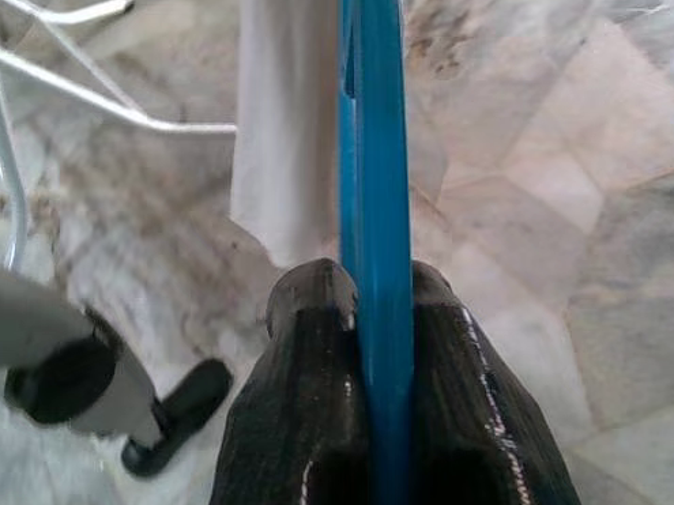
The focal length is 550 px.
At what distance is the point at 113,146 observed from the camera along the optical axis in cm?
97.6

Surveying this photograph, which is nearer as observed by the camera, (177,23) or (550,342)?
(550,342)

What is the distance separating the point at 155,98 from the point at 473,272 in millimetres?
658

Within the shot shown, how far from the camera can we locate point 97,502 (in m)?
0.709

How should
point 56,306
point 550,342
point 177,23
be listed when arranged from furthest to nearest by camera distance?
point 177,23 → point 550,342 → point 56,306

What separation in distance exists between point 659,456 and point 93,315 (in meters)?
0.641

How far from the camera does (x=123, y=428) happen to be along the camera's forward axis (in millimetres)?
537

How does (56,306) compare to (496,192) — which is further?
(496,192)

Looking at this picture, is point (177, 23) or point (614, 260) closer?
point (614, 260)

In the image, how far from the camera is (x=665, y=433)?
657 mm

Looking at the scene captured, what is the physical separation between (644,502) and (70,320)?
2.094 ft

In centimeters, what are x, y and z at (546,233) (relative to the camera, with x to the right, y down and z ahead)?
(30.0, -2.6, 80.0)

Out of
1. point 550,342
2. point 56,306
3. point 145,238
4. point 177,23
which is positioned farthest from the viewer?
point 177,23

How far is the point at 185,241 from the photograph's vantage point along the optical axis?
0.870m

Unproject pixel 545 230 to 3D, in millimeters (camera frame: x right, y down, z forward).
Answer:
(299, -30, 803)

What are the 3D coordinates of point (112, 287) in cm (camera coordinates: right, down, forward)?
(-35.2, 5.7, 85.0)

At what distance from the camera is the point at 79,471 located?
731 mm

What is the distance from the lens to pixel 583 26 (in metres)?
0.971

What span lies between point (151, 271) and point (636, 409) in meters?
0.697

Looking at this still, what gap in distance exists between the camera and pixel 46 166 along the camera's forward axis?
979 millimetres

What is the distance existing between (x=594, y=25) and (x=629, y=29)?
0.185ft

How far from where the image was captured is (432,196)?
2.775 ft
